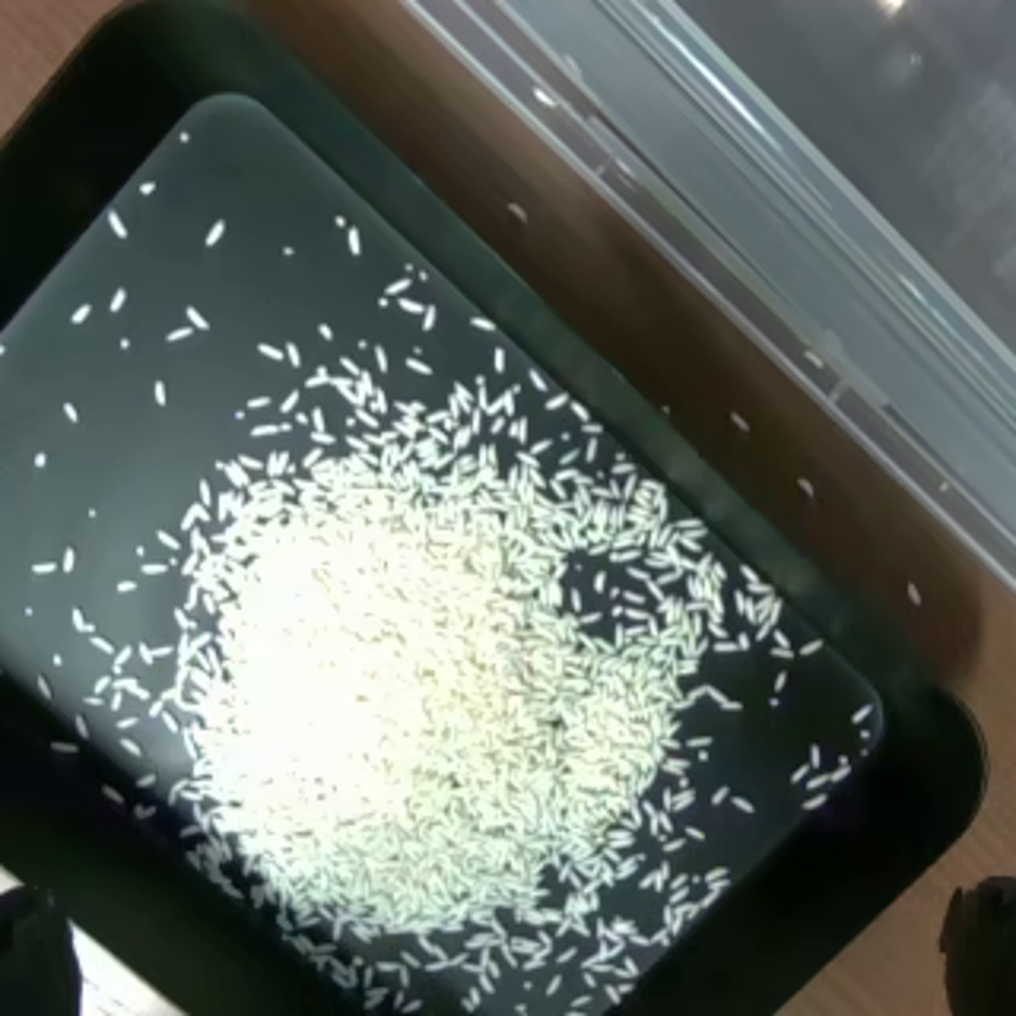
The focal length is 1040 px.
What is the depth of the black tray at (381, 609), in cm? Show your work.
True span ~ 19.6 cm
Endpoints: (110, 944), (590, 352)
Span in pixels = sqrt((590 - 110)**2 + (944 - 352)**2) = 762 px
Depth = focal length * true span / span in pixels = 1040 * 19.6 / 762 = 26.8 cm
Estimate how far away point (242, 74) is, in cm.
24.7
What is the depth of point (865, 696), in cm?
28.3
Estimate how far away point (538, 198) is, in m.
0.259
